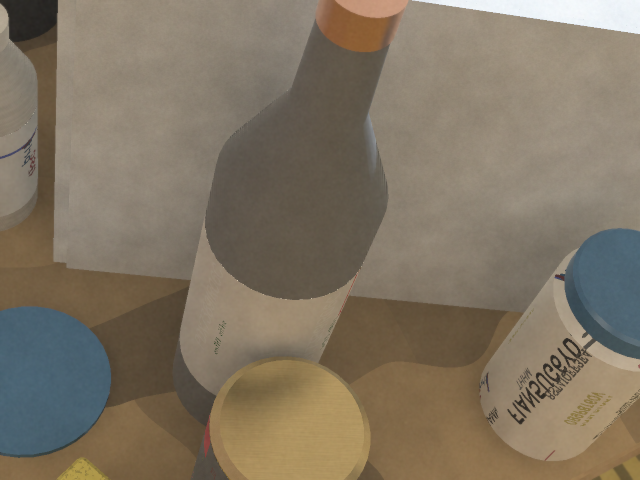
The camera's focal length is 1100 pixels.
Input: Compare the point at column 18, row 179 with the bottle @ column 290, row 210: which one is closer to the camera? Use a full sentence.
Output: Between the point at column 18, row 179 and the bottle @ column 290, row 210, the one closer to the camera is the bottle @ column 290, row 210.
Input: Compare the point at column 49, row 94 with the point at column 503, row 220: which one is closer to the camera? Use a full sentence.
Output: Between the point at column 49, row 94 and the point at column 503, row 220, the one closer to the camera is the point at column 503, row 220.
Input: Compare the point at column 307, row 384 with the point at column 65, row 251: which one is closer to the camera? Use a full sentence.
Output: Between the point at column 307, row 384 and the point at column 65, row 251, the one closer to the camera is the point at column 307, row 384.
Input: What's the z-distance of the point at column 605, row 184 from the camera? [cm] A rough figure will do. Use a full sentence.
Output: The camera is separated from the point at column 605, row 184 by 58cm.
Input: From where this photo was taken, how far away is the point at column 62, row 233? [cm] A rough figure will do. Use a full sentence.
Output: By my estimate, the point at column 62, row 233 is 62cm from the camera.
Input: How distant is the point at column 503, row 220 from the bottle @ column 290, row 210? [cm] A rough figure will do. Use a full sentence.
Output: The 3D distance between the bottle @ column 290, row 210 and the point at column 503, row 220 comes to 20cm.
